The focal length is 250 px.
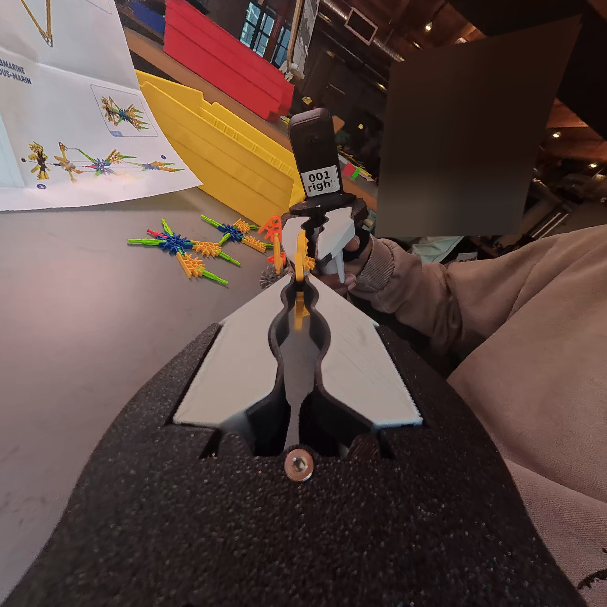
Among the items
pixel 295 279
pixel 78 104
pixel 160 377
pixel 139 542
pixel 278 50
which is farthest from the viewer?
pixel 278 50

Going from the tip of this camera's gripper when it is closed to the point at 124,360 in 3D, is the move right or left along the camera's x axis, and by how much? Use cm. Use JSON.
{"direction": "left", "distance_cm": 12.8}

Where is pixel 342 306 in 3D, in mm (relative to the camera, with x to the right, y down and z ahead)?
(17, 1, 107)

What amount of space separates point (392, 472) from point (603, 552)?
0.21 meters

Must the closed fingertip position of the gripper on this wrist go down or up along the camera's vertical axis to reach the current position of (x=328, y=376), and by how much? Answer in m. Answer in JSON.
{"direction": "down", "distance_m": 0.036}

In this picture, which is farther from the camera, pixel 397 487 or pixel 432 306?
pixel 432 306

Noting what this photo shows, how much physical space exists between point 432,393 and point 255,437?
0.05 m

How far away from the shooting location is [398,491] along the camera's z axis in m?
0.05

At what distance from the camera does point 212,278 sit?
0.29 metres

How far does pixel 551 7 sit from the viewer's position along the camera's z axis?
2.52 m

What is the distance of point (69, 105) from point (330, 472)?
426 mm

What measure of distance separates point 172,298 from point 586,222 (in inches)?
273.47

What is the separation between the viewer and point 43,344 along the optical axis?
164 mm

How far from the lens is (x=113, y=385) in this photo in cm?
16.7

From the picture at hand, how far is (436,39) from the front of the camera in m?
4.66

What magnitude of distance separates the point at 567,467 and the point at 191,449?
0.869 ft

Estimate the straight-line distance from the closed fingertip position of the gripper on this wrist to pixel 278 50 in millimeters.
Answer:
6147

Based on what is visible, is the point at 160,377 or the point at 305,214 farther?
the point at 305,214

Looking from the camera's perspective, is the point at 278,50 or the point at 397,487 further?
the point at 278,50

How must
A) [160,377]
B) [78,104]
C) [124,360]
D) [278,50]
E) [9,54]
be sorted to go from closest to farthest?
[160,377] < [124,360] < [9,54] < [78,104] < [278,50]

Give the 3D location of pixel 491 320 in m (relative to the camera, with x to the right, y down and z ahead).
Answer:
(0.259, 0.023, 0.351)

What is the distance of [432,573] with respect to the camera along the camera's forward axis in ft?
0.13

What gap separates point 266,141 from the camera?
55.1cm

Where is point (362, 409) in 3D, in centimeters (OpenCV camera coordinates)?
(1.6, 2.8, 6.7)

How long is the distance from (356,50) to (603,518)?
7047 mm

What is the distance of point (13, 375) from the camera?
0.479 ft

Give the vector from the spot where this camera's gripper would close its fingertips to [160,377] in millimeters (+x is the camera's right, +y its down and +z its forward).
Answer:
(-43, 36, -77)
